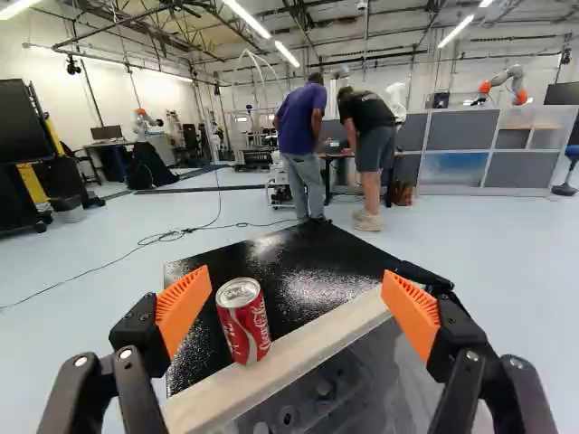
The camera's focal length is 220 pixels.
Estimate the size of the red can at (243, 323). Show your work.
Real span ≈ 11.3 cm
Endpoints: (236, 279), (250, 363)
Apparent span = sqrt((250 - 236)^2 + (363 - 279)^2) = 85 px
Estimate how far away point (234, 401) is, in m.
0.248
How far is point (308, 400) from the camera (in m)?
0.628
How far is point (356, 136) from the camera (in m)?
2.157
